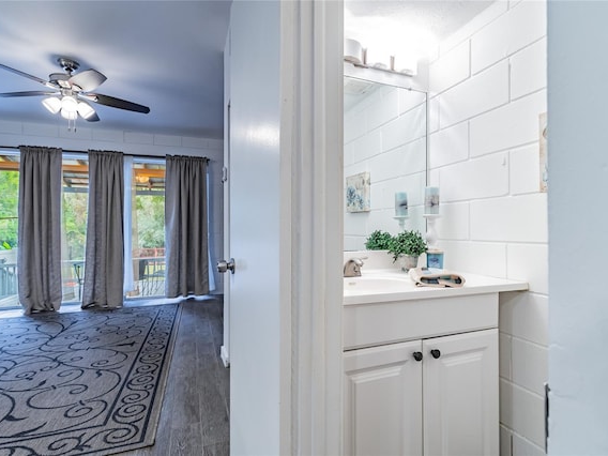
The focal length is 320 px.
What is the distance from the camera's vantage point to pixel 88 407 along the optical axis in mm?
1878

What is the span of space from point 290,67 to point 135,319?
3733 mm

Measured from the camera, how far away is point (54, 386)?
2.11m

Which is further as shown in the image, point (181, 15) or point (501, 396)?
point (181, 15)

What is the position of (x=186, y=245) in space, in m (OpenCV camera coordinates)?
(-1.64, 0.25, 4.58)

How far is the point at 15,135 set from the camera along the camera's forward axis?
409cm

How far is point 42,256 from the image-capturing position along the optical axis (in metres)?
4.02

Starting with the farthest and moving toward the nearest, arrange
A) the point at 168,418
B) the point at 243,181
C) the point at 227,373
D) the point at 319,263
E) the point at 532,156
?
1. the point at 227,373
2. the point at 168,418
3. the point at 532,156
4. the point at 243,181
5. the point at 319,263

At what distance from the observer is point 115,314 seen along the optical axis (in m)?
3.88

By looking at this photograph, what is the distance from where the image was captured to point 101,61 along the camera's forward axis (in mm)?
2653

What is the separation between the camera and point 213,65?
2722 mm

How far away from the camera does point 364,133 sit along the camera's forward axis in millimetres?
1870

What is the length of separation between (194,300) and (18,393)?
2488 millimetres

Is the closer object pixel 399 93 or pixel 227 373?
pixel 399 93

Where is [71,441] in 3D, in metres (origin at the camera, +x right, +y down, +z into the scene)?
(-1.12, 1.03, 1.59)

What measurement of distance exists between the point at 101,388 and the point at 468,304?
223 cm

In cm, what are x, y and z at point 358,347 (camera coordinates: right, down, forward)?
(17, 36, 99)

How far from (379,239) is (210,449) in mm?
1344

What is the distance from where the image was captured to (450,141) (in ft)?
5.66

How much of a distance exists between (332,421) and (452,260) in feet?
4.20

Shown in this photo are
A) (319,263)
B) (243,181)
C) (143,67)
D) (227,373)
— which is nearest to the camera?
(319,263)

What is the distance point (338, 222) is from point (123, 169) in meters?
4.54

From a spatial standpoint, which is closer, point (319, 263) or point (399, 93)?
point (319, 263)
